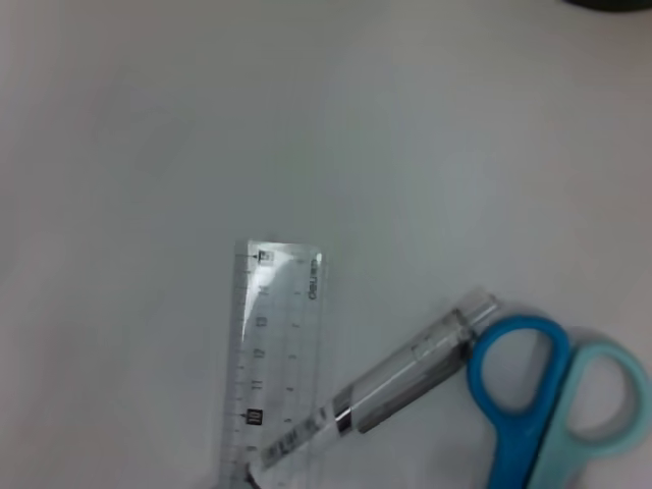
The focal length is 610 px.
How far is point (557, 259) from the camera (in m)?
0.191
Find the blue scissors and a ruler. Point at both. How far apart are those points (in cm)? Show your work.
Blue scissors: at (540, 453), depth ≈ 18.7 cm
Ruler: at (275, 341), depth ≈ 19.9 cm
Offset across the image ≈ 8.7 cm
Depth offset = 19.9 − 18.7 = 1.2 cm
Total distance = √(offset across the image² + depth offset²) = √(8.7² + 1.2²) = 8.8 cm
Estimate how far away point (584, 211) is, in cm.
19.1
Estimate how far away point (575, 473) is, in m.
0.185
